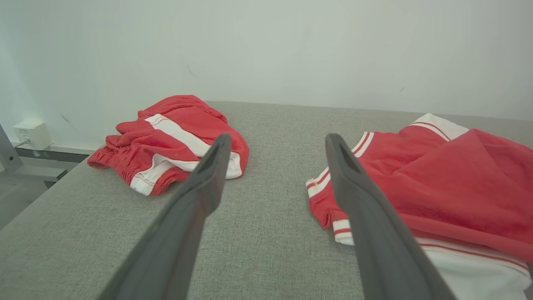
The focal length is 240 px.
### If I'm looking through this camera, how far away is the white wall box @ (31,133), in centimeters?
74

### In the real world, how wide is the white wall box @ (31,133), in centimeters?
10

